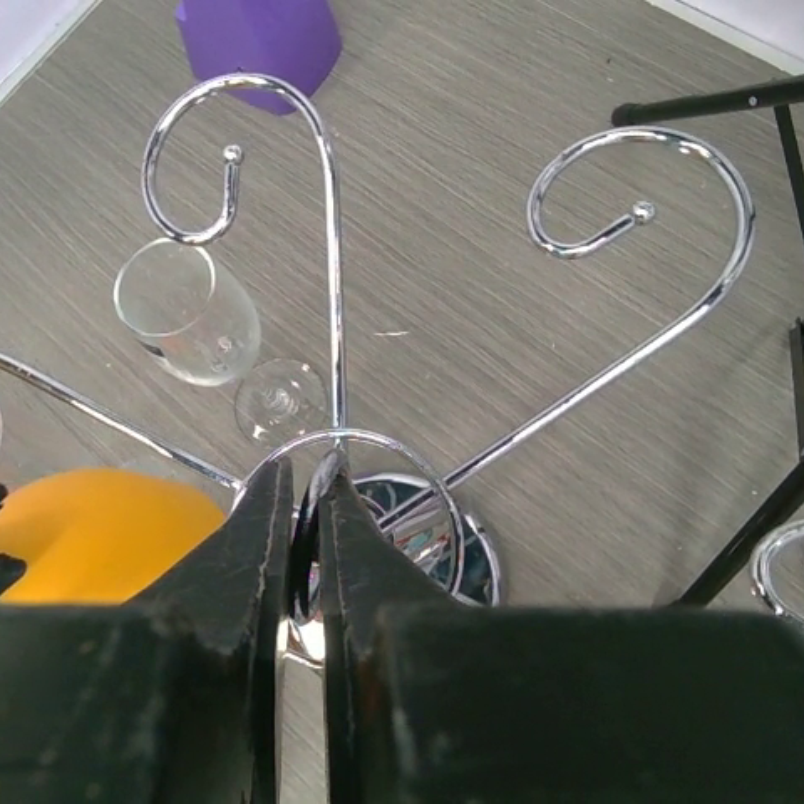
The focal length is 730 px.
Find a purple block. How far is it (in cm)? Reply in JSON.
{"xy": [273, 37], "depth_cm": 53.0}
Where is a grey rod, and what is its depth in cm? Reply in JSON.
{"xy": [669, 138], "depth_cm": 51.2}
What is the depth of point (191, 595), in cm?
8.3
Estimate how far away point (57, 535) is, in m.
0.211
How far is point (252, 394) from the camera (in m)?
0.535
